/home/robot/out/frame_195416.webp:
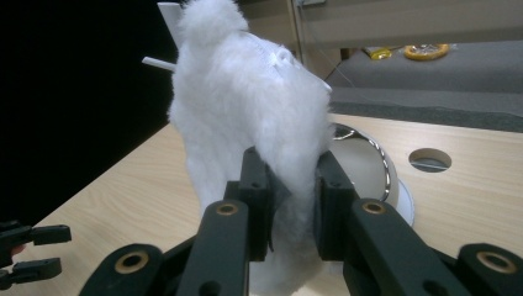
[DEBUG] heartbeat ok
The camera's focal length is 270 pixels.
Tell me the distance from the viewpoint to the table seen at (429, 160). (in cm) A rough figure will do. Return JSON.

{"result_cm": 38}

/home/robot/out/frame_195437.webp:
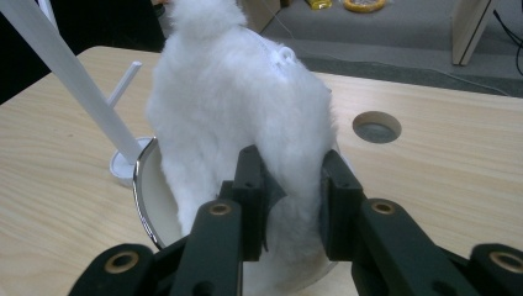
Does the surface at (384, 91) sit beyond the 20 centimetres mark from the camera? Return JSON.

{"result": true}

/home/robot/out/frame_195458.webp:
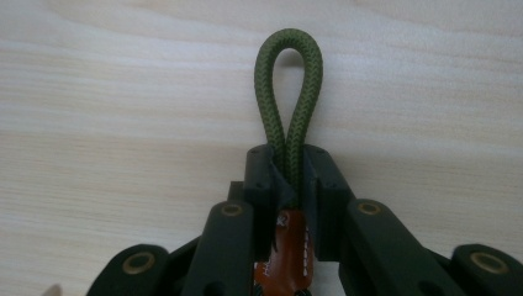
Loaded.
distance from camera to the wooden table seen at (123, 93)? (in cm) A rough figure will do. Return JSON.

{"result_cm": 13}

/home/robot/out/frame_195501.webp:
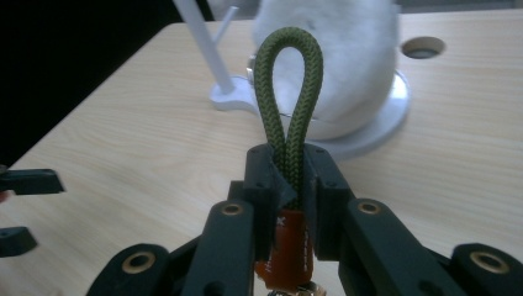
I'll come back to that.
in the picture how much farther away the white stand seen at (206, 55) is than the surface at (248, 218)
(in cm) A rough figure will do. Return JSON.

{"result_cm": 27}

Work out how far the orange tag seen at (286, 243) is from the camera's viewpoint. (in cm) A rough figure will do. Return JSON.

{"result_cm": 9}

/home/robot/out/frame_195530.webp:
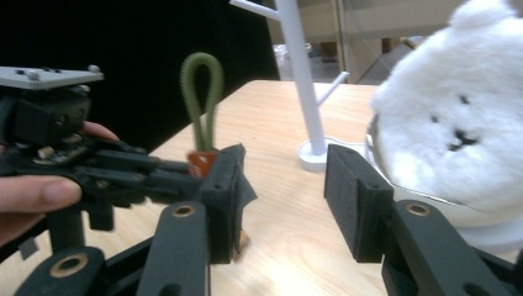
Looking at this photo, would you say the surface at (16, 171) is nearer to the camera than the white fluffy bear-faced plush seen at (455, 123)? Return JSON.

{"result": true}

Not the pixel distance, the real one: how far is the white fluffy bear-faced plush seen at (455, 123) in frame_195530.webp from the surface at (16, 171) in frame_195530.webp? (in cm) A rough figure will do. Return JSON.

{"result_cm": 29}

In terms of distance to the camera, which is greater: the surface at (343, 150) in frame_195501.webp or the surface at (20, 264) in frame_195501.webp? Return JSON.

{"result": "surface at (20, 264) in frame_195501.webp"}

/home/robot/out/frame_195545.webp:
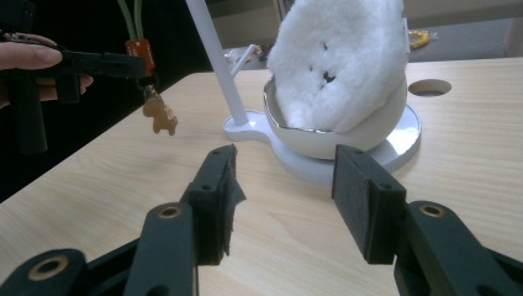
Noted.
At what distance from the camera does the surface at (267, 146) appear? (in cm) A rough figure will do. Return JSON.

{"result_cm": 35}

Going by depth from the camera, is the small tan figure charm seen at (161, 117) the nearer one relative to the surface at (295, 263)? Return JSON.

{"result": false}

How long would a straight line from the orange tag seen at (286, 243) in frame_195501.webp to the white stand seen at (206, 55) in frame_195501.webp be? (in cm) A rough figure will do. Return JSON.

{"result_cm": 29}

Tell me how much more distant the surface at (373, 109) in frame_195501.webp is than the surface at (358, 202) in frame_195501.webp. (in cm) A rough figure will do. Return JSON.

{"result_cm": 15}

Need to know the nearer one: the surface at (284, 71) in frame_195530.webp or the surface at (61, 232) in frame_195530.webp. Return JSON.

{"result": "surface at (61, 232) in frame_195530.webp"}

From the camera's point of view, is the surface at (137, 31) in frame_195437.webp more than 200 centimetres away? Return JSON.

{"result": false}

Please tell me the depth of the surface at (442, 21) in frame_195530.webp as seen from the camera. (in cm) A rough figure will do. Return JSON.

{"result_cm": 133}

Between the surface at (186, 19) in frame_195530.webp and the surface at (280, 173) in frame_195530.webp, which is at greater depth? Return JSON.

{"result": "surface at (186, 19) in frame_195530.webp"}

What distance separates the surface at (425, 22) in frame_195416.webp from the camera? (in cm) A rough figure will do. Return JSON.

{"result_cm": 131}

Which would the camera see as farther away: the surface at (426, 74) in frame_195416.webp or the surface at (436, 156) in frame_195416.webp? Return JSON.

{"result": "surface at (426, 74) in frame_195416.webp"}

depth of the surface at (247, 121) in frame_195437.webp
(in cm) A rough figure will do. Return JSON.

{"result_cm": 9}

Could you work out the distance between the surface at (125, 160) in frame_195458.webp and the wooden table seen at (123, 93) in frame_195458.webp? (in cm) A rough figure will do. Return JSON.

{"result_cm": 3}

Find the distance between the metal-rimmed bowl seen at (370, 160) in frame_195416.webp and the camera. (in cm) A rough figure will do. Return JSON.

{"result_cm": 25}

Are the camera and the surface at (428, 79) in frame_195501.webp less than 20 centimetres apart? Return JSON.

{"result": false}

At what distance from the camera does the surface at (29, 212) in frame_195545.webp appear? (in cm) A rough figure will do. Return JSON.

{"result_cm": 38}

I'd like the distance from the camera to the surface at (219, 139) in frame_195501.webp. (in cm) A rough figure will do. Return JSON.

{"result_cm": 34}

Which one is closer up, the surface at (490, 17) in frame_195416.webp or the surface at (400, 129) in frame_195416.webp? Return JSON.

{"result": "surface at (400, 129) in frame_195416.webp"}

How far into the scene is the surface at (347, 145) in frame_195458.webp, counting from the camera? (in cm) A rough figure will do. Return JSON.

{"result_cm": 12}

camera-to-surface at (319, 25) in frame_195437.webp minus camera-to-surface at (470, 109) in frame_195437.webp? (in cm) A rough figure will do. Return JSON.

{"result_cm": 155}

